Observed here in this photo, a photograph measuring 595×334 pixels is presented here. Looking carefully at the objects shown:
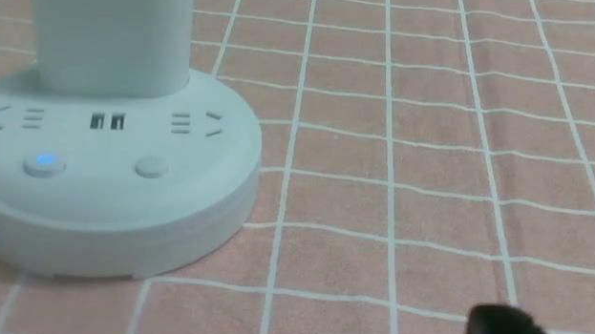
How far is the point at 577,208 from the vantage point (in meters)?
0.41

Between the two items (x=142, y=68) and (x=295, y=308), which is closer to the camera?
(x=295, y=308)

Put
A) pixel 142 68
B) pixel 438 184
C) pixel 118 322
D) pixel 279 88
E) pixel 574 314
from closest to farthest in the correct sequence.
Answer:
pixel 118 322
pixel 574 314
pixel 142 68
pixel 438 184
pixel 279 88

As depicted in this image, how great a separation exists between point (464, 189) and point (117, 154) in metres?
0.16

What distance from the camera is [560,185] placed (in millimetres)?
418

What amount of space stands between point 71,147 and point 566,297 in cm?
21.1

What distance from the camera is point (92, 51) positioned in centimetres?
37.0

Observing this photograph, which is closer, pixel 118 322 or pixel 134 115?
pixel 118 322

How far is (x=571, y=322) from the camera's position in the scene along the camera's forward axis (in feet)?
1.14

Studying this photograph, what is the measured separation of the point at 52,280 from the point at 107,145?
0.06 meters

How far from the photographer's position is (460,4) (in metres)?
0.56

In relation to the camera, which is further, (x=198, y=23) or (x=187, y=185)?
(x=198, y=23)

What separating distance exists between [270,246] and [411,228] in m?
0.06

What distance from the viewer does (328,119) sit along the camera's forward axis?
0.45 m

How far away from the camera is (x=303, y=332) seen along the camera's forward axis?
1.082 ft

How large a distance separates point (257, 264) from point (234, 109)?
75mm

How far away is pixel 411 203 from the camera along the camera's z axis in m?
0.40

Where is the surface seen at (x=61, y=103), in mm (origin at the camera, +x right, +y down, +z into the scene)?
(-104, -28, 377)

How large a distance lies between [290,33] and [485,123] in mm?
131

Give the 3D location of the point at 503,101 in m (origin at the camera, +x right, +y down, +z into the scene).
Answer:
(0.112, -0.036, 0.473)

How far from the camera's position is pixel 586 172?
0.43 meters

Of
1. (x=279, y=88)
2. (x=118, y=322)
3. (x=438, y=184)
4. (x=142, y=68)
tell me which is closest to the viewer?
(x=118, y=322)

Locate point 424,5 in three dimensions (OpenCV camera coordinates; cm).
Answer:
(8.2, -10.5, 55.9)
